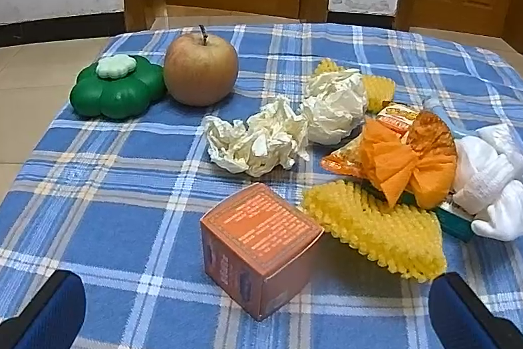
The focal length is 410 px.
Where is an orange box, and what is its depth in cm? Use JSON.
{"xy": [259, 246], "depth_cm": 19.1}
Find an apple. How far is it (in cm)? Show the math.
Pixel: (199, 65)
Endpoints: (167, 49), (232, 88)
Apparent size = √((232 - 167)² + (88 - 49)²) = 76 px
Actual size ≈ 6.6 cm
Depth = focal length × actual size / apparent size = 410 × 6.6 / 76 = 35.6 cm
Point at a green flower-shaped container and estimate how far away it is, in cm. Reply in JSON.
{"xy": [111, 98], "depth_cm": 34.0}
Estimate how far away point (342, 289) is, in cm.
22.2
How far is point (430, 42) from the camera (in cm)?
49.8
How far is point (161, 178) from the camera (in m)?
0.29
